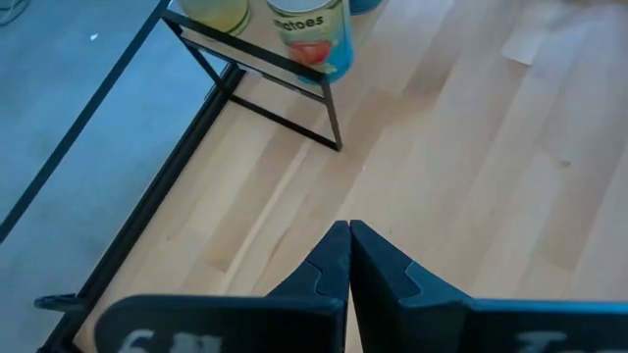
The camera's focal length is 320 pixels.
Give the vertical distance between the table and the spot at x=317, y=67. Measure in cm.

17.7 cm

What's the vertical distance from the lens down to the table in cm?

43.1 cm

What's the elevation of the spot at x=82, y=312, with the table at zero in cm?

1.9 cm

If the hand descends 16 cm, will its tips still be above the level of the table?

yes

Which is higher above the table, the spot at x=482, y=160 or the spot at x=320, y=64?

the spot at x=320, y=64

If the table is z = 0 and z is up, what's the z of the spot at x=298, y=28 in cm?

22.7 cm

